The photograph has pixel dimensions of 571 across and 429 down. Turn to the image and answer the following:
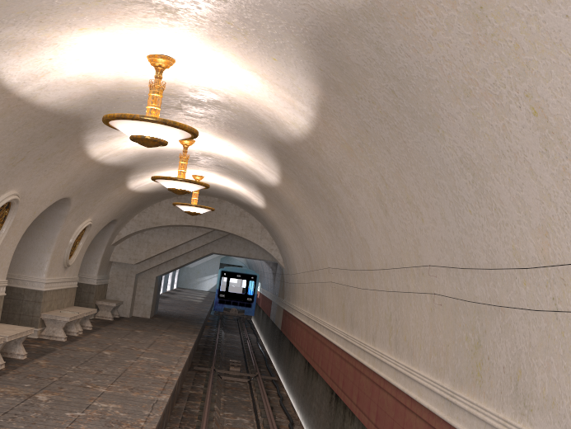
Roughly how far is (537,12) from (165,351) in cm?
1364

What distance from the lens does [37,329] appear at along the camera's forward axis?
14857 mm

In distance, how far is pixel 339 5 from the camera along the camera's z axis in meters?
4.57

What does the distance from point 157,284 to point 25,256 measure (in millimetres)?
10269

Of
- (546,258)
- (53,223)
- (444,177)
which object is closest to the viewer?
(546,258)

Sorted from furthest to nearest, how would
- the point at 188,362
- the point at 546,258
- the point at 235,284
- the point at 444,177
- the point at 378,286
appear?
the point at 235,284, the point at 188,362, the point at 378,286, the point at 444,177, the point at 546,258

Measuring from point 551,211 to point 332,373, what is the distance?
8371mm

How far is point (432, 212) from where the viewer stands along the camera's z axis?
18.8 feet

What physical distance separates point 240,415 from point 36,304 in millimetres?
4914

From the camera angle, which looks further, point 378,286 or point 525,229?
point 378,286

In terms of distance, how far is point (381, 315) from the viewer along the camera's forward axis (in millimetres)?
8476

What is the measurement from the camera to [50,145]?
10.3 m

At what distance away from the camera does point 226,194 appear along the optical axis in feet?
65.5

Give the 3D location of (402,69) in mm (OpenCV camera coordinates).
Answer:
(740, -917, 4650)

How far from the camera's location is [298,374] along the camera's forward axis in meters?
17.2

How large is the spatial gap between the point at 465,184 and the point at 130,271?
1947 centimetres

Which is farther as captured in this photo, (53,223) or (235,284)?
(235,284)

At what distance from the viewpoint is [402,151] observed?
5724 mm

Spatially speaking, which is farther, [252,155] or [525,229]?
[252,155]

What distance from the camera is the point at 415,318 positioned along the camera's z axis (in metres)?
6.96

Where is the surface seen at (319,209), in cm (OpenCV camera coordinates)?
(50, -7, 1101)

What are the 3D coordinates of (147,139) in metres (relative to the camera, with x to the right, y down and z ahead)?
(-1.40, -0.76, 7.34)

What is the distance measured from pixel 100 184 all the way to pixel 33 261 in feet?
7.15
